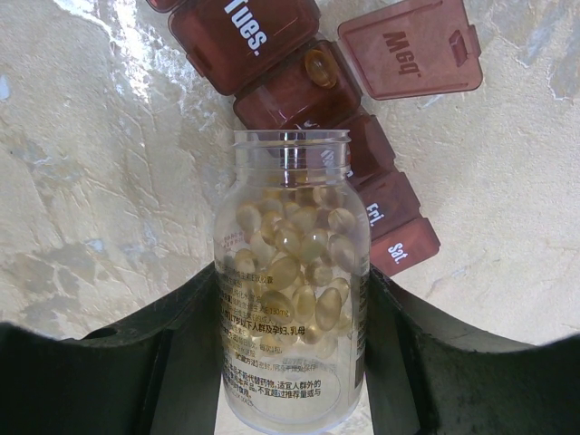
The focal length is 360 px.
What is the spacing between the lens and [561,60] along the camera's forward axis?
0.470 feet

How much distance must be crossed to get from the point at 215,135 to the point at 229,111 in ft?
0.04

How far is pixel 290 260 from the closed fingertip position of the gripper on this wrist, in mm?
50

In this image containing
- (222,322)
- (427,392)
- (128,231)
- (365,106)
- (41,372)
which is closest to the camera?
(41,372)

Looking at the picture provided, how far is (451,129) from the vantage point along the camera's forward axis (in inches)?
6.19

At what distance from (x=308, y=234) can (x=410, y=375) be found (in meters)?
0.04

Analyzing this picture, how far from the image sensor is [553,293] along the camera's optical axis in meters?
0.24

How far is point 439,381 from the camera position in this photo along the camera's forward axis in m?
0.06

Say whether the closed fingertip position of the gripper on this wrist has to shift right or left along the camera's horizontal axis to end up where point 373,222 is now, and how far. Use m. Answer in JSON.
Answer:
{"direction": "right", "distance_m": 0.034}

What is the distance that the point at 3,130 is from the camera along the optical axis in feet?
0.45

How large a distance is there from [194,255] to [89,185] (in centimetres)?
5.8

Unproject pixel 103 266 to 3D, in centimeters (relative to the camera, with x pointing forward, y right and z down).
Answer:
(18.3, -10.0, 2.3)

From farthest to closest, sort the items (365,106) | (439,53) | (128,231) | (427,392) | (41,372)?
(128,231), (365,106), (439,53), (427,392), (41,372)

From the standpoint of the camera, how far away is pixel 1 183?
0.15m

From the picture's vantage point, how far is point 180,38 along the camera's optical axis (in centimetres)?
10.4

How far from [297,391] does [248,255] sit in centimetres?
4.3

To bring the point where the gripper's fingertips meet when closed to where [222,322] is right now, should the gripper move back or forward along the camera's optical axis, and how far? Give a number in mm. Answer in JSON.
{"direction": "back", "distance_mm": 35}

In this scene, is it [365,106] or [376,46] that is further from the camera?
[365,106]

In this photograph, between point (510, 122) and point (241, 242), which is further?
point (510, 122)

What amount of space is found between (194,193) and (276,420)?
10.1 cm

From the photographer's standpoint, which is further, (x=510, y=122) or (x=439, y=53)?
(x=510, y=122)

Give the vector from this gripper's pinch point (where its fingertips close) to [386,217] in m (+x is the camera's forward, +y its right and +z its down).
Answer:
(0.004, 0.040, -0.020)

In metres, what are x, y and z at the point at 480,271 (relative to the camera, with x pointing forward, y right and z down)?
(0.218, 0.113, 0.030)

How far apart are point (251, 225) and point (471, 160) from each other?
120 mm

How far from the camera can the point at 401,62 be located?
10.4cm

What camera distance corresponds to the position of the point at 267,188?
102 millimetres

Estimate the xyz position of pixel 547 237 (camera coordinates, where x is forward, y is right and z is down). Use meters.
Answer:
(0.206, 0.146, 0.009)
